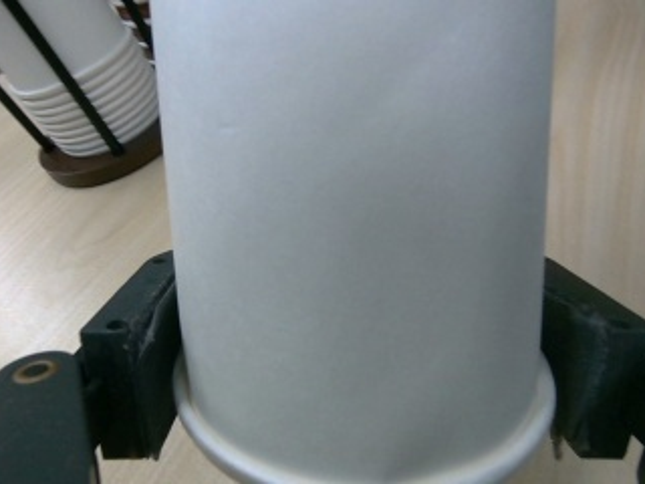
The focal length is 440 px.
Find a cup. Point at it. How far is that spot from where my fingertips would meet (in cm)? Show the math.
Where the fingertips would meet: pixel (345, 271), depth ~ 11.4 cm
Cup: pixel (355, 202), depth ~ 5.4 cm
Ahead = object depth - fingertip depth = 5.4 - 11.4 = -6.0 cm
Right of the fingertips ~ -0.4 cm
Down from the fingertips ~ -1.2 cm
Distance = sqrt(ahead**2 + right**2 + down**2) = sqrt((-6.0)**2 + (-0.4)**2 + (-1.2)**2) = 6.1 cm
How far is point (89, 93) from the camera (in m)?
0.231
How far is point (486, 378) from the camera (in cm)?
6.2
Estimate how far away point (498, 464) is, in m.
0.064
